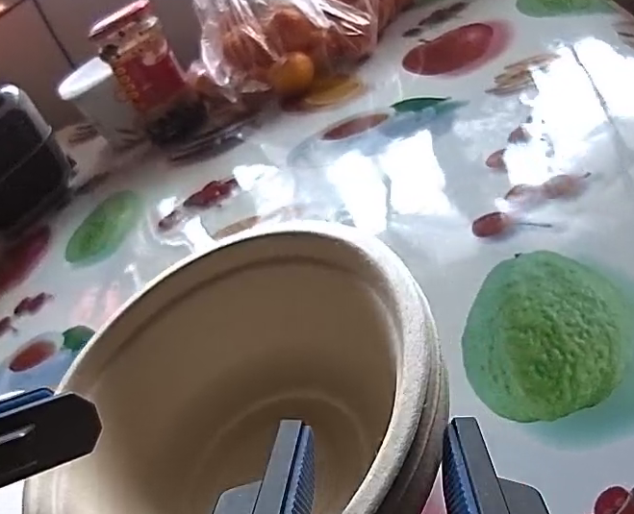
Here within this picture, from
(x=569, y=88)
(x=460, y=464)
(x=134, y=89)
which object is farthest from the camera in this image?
(x=134, y=89)

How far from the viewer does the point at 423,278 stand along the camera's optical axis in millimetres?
289

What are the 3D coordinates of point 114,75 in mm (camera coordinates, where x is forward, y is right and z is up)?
(549, -204, 181)

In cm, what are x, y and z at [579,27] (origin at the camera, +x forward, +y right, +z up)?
(39.7, 19.6, 17.9)

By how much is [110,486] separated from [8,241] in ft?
1.61

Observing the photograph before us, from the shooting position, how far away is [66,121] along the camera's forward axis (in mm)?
842

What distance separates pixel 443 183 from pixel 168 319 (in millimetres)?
197

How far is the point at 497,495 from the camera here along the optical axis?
9.1cm

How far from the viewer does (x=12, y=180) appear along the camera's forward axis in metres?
0.54

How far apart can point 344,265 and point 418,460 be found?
0.231 feet

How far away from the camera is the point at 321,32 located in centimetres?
49.3

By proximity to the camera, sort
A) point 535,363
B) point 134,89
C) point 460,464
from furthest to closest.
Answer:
point 134,89
point 535,363
point 460,464

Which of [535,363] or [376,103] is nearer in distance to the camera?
[535,363]

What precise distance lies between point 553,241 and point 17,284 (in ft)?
1.45

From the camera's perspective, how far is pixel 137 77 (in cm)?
51.5

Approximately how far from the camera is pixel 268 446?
18.7 cm

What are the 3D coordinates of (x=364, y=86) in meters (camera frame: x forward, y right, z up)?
(0.478, 0.038, 0.142)

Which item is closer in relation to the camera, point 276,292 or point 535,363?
point 276,292

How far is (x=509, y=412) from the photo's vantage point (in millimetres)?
216

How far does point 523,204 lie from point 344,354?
16.5cm

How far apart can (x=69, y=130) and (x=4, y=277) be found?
31.8 centimetres

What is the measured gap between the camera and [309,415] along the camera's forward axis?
0.18 meters

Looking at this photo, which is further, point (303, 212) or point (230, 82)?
point (230, 82)
